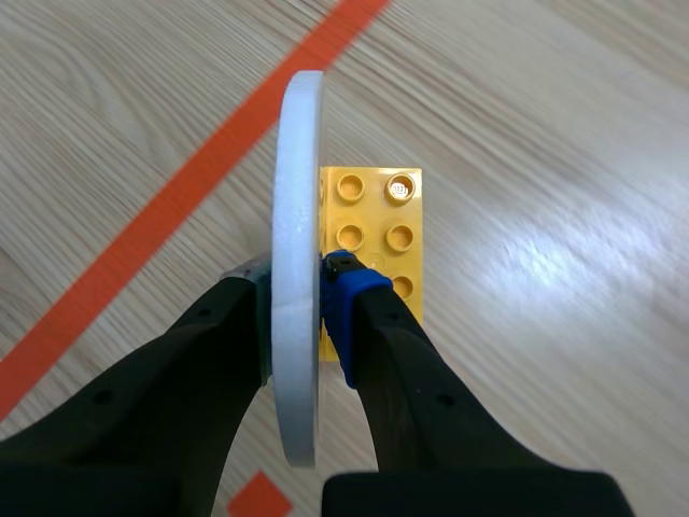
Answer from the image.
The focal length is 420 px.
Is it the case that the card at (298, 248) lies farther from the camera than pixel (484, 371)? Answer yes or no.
no
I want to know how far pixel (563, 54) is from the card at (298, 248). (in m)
0.175 meters
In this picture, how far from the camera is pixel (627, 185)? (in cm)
17.3 centimeters
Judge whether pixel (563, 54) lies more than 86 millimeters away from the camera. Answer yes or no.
yes
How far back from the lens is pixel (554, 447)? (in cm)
15.7 centimeters
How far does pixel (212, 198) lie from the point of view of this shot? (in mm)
192 millimeters
